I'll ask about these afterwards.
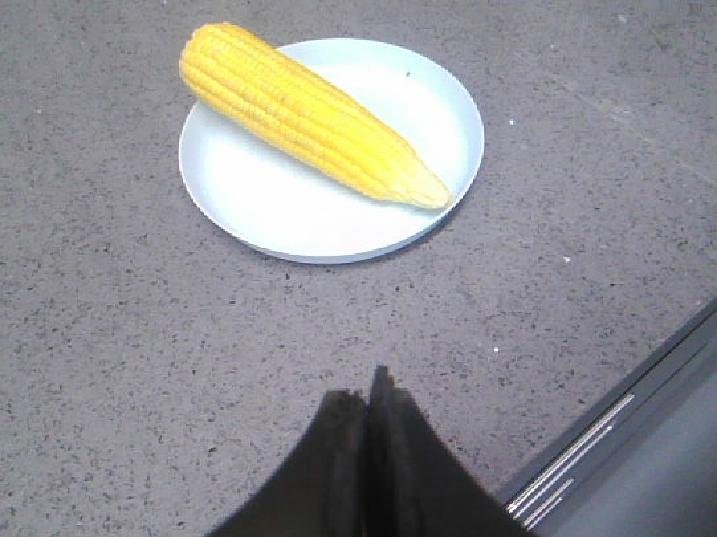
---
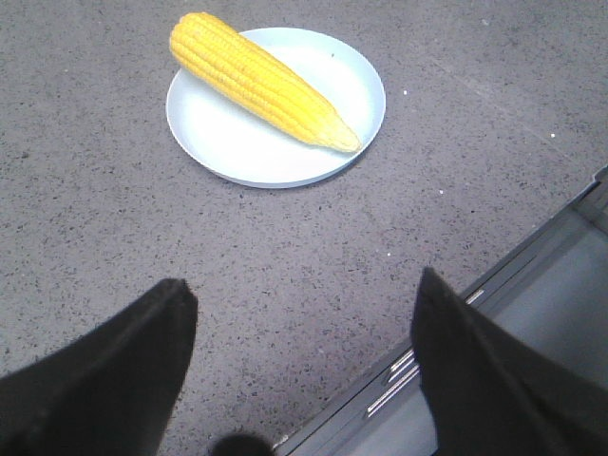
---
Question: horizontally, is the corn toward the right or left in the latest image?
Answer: Left.

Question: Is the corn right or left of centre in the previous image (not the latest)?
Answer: Left.

